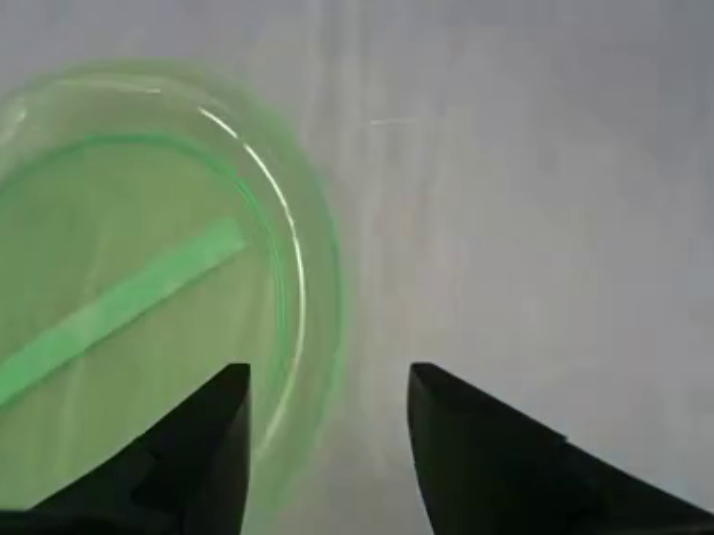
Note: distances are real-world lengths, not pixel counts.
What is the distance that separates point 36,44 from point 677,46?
0.190m

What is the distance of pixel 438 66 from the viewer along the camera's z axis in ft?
0.551

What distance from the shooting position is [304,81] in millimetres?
173

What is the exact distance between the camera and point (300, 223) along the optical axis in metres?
0.159

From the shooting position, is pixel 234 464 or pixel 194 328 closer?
pixel 234 464

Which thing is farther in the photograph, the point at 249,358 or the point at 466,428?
the point at 249,358

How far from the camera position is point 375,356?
0.477 feet

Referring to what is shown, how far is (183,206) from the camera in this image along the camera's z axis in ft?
0.545

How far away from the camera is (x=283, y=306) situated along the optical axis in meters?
0.153

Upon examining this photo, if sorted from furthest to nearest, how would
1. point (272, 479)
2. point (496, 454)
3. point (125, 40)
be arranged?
1. point (125, 40)
2. point (272, 479)
3. point (496, 454)

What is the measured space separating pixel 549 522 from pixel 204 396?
4.7 centimetres

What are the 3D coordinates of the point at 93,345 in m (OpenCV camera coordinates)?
(-0.071, 0.021, 0.157)

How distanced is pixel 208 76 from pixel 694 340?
142 millimetres

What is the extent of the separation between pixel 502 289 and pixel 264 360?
0.059 metres

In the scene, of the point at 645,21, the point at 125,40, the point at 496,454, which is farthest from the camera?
the point at 125,40

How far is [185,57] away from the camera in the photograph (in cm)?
18.3

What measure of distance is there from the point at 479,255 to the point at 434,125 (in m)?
0.037

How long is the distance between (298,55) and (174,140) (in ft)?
0.143

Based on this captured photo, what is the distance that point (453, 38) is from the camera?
17.0 cm

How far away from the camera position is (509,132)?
0.521ft

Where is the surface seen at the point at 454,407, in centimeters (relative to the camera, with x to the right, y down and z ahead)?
(1.3, 2.0, 8.8)

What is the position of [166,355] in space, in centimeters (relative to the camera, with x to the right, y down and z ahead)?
(-4.9, 2.3, 15.3)

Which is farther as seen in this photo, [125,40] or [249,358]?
[125,40]
